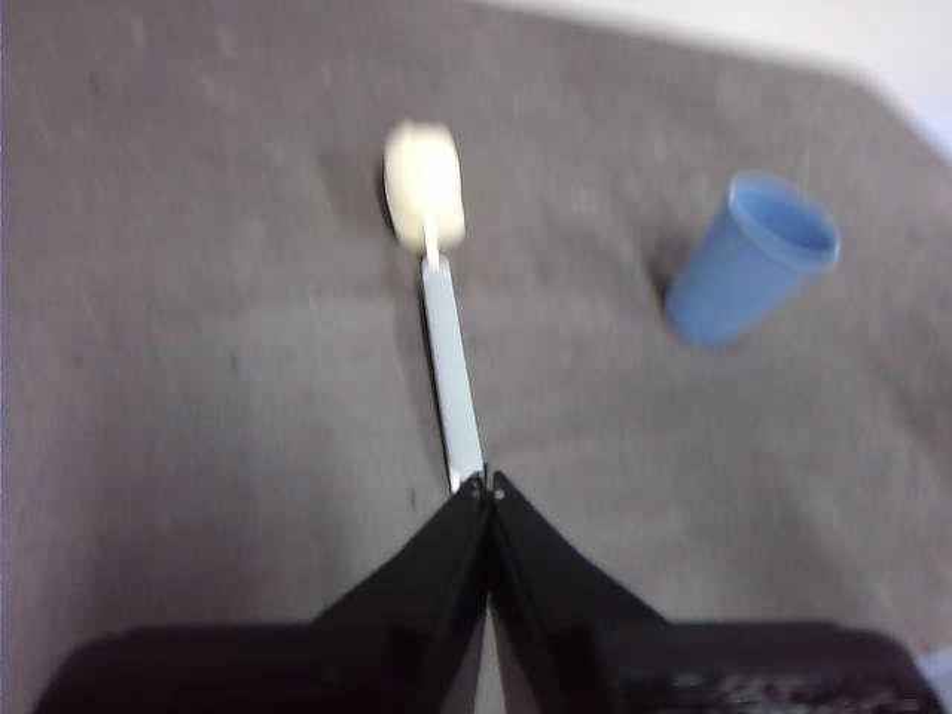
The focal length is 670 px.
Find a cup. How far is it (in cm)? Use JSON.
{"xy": [747, 261], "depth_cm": 44.4}
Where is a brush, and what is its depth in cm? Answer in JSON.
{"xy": [448, 359], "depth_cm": 39.5}
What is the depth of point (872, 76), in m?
0.999
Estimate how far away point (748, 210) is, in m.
0.473
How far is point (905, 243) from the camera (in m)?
0.720
